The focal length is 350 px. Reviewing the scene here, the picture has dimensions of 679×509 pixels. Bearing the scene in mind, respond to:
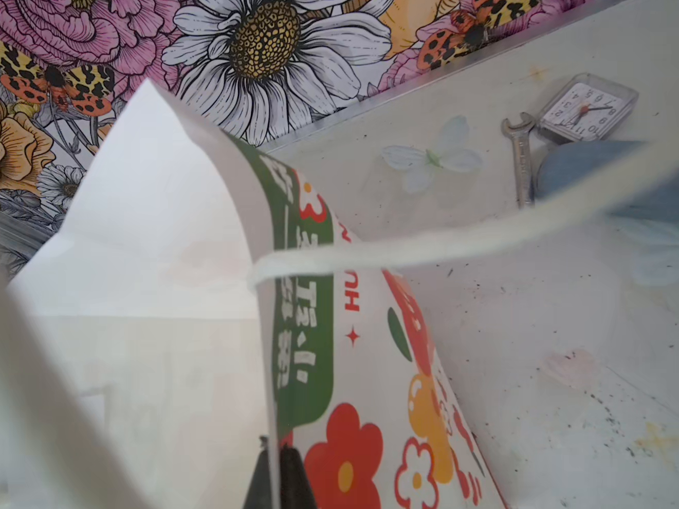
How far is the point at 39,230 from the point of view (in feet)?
2.153

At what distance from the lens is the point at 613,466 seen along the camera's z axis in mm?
300

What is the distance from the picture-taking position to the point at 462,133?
0.463 meters

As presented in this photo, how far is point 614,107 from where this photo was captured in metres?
0.395

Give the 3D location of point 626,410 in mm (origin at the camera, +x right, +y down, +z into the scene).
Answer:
(222, 117, 313)

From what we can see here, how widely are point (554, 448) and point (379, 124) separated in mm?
392

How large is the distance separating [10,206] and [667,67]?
38.98 inches

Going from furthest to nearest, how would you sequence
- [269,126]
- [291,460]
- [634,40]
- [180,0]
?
[269,126], [634,40], [180,0], [291,460]

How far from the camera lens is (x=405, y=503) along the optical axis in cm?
13.2

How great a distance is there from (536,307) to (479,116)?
9.07 inches

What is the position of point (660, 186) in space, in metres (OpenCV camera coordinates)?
(0.262, -0.052, 0.347)

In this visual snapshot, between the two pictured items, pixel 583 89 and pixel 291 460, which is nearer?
pixel 291 460

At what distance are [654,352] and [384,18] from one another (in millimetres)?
428

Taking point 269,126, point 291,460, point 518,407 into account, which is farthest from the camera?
point 269,126

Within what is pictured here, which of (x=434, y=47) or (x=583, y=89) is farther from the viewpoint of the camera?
(x=434, y=47)

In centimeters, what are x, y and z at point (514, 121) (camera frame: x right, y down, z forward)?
(19.5, -14.2, 45.0)

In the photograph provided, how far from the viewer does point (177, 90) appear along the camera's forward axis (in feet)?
1.563

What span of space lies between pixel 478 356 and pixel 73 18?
572 mm

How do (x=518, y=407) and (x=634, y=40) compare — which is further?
(x=634, y=40)

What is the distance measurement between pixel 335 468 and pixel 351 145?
0.450 meters

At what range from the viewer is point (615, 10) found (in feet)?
1.560

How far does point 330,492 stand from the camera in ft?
0.335

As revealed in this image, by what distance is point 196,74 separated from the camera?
46.3 cm
